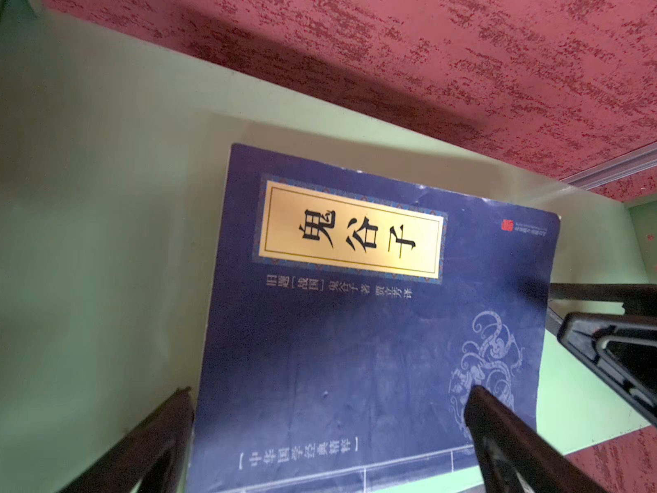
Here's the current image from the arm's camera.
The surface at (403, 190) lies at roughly 14 cm from the camera.
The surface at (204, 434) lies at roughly 9 cm from the camera.
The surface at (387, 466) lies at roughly 12 cm from the camera.
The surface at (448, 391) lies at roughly 13 cm from the camera.
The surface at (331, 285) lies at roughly 12 cm from the camera.
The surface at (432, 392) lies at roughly 13 cm from the camera.
